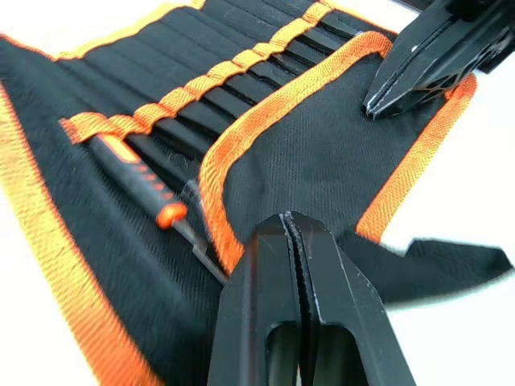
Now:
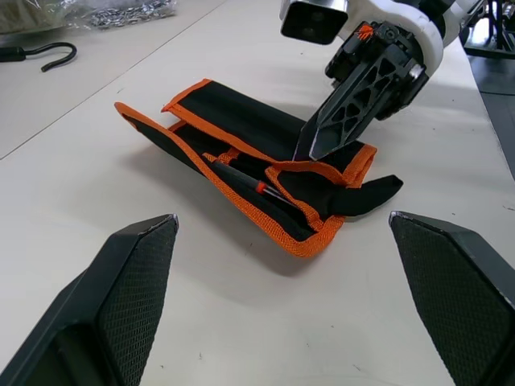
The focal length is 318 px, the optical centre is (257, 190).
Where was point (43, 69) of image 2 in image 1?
out of view
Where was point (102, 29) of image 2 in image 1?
out of view
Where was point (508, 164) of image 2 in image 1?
out of view
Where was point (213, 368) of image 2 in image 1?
out of view
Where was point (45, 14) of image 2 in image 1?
out of view
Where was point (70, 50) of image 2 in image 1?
out of view
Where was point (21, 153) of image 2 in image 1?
out of view
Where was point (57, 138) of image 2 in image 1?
out of view
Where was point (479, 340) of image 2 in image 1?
on the gripper
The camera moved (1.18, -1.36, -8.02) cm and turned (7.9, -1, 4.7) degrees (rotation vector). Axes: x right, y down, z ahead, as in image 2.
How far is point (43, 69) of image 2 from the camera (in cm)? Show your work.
Same point in image 1: out of view, so can't triangulate
Depth ~ 38.3 cm
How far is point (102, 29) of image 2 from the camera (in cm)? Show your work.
Same point in image 1: out of view, so can't triangulate
Depth ~ 48.0 cm
